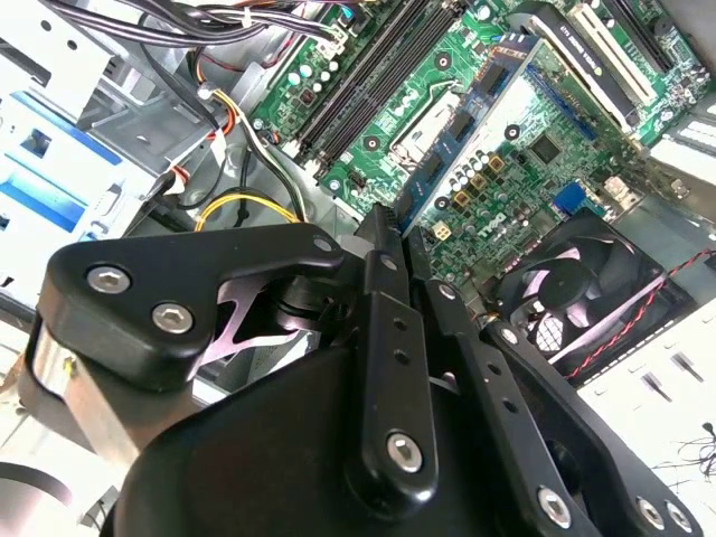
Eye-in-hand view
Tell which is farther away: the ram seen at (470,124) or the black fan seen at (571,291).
black fan

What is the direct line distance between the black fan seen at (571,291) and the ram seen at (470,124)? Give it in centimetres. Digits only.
16.3

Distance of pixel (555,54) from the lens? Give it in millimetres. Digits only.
240

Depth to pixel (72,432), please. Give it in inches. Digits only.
3.3

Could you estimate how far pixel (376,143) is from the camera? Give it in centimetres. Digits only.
33.2

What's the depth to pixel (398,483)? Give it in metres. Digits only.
0.060

